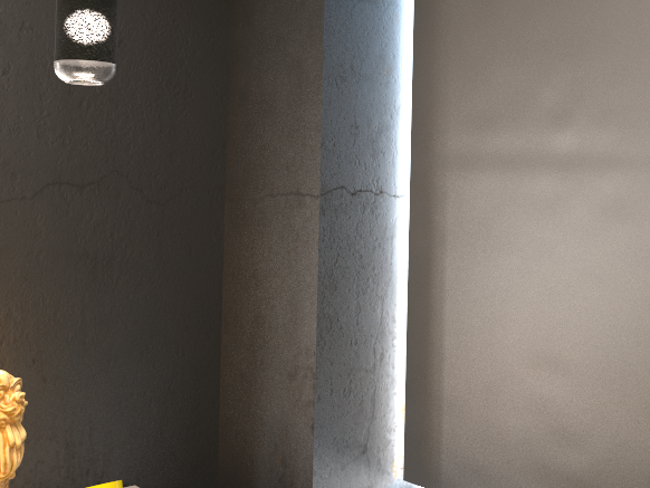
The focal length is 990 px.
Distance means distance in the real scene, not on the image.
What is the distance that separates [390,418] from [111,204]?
1406mm

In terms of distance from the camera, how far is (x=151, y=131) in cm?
407

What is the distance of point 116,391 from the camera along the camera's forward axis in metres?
4.07

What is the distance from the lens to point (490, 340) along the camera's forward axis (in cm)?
365

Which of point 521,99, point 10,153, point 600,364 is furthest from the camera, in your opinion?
point 10,153

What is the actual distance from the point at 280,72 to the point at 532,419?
65.1 inches

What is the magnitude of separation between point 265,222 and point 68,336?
2.87 feet

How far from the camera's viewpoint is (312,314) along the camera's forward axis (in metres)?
3.81

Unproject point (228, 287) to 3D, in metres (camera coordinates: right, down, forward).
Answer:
(-0.41, 0.18, 4.29)

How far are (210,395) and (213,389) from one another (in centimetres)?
3

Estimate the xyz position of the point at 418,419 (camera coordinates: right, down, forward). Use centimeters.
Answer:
(37, 69, 398)

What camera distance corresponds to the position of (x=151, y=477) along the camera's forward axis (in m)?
4.19

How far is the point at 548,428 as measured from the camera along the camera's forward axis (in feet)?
11.3

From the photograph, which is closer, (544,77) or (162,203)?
(544,77)

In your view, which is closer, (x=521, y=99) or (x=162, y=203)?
(x=521, y=99)

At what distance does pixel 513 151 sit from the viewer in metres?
3.54

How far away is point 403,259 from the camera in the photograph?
404 cm

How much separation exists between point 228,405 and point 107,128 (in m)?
1.28

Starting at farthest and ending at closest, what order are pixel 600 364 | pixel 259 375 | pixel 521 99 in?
pixel 259 375 > pixel 521 99 > pixel 600 364

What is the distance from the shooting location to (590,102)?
325 centimetres

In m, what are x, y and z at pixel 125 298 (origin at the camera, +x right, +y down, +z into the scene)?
(-0.80, 0.22, 4.06)

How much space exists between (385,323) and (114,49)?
7.20 ft
